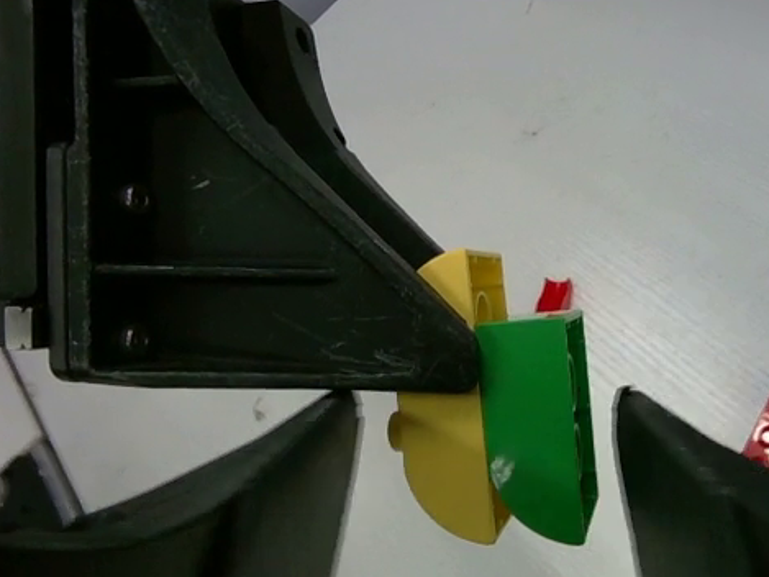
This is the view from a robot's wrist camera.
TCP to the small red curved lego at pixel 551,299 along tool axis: 7.1 inches.
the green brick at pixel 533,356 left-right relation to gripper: Right.
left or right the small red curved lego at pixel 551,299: Right.
